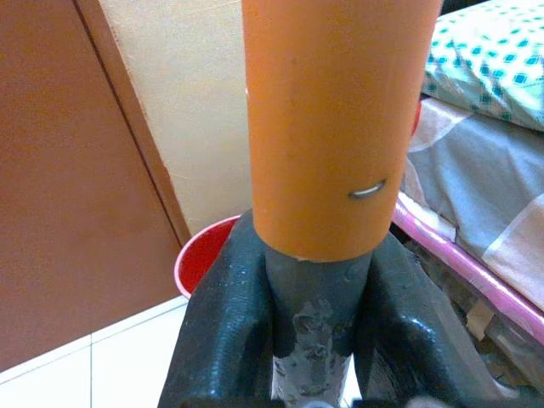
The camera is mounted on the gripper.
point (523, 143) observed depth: 0.520 meters.
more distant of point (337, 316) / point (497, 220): Point (497, 220).
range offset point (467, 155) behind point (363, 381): 0.528 meters.
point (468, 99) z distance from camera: 0.576 meters.
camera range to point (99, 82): 0.681 meters.
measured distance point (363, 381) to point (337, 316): 0.016 meters.
